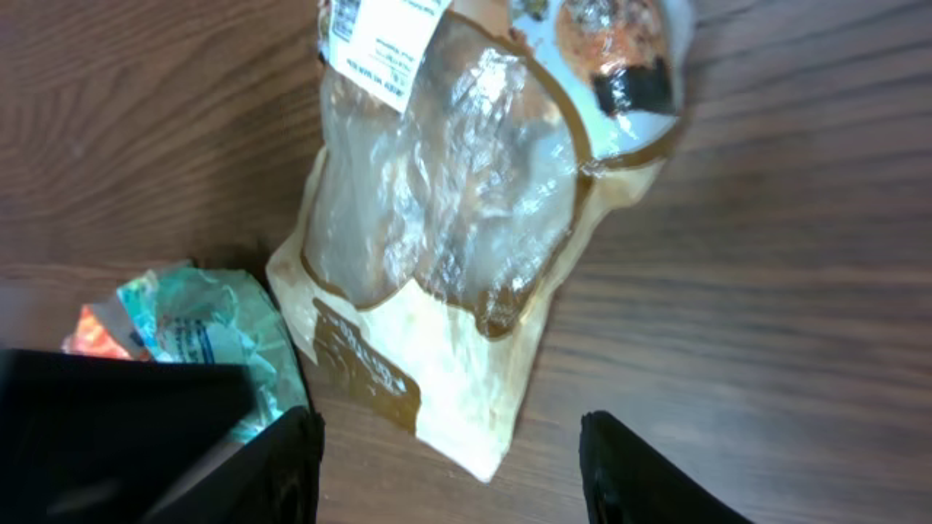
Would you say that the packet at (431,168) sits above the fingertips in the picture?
yes
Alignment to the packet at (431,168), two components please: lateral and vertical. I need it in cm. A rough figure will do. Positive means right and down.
-1, -3
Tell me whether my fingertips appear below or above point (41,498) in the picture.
above
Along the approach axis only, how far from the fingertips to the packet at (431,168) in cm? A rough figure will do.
9
